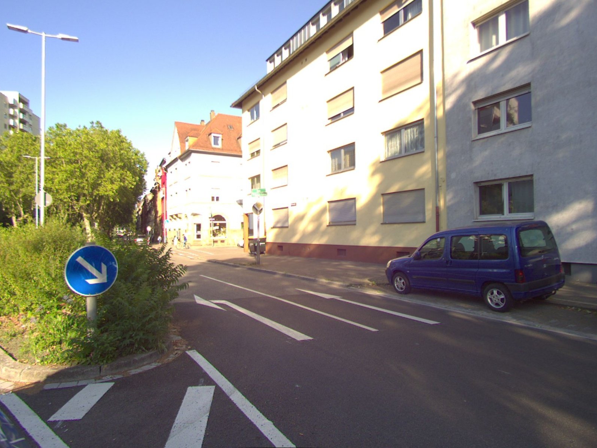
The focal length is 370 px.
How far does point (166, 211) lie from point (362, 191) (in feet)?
154

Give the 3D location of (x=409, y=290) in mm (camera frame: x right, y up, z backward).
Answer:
(2940, -1710, -10010)

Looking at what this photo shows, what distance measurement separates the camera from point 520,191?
1243cm

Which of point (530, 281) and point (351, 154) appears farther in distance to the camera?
point (351, 154)

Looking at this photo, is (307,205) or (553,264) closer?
(553,264)

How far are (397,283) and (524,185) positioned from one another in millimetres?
5712

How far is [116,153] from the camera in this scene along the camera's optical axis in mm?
41413

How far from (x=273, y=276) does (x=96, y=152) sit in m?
34.2

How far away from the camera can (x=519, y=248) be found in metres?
7.50

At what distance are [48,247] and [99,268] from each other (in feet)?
8.50

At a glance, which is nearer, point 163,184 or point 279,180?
point 279,180

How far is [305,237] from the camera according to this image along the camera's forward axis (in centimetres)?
2274

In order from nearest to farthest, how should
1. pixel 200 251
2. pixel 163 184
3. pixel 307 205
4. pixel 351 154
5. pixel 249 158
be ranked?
pixel 351 154, pixel 307 205, pixel 249 158, pixel 200 251, pixel 163 184

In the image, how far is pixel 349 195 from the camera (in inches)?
754

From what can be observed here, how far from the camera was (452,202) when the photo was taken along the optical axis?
13939 mm

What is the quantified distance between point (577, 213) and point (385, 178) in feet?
24.7

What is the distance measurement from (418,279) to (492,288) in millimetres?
1994

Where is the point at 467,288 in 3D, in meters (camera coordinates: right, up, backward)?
(3.75, -1.39, -8.46)

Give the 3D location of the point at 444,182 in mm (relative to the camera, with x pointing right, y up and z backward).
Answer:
(5514, 1532, -14300)

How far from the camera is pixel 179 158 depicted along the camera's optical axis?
4792cm

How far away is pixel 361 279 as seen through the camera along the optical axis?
12797mm

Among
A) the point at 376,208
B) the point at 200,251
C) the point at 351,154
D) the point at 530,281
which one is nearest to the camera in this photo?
the point at 530,281

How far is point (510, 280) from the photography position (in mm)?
7603
